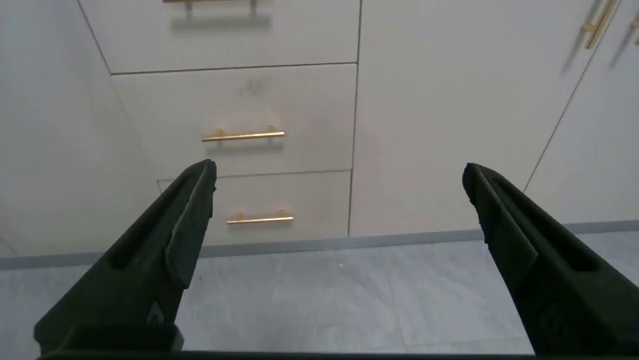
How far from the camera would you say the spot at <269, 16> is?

52.0 centimeters

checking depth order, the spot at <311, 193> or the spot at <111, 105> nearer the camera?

the spot at <111, 105>

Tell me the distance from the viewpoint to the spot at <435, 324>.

73.2 centimeters

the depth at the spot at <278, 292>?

79.8 centimeters

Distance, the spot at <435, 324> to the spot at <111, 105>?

80.2 centimeters

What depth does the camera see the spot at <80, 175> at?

68.6 centimeters

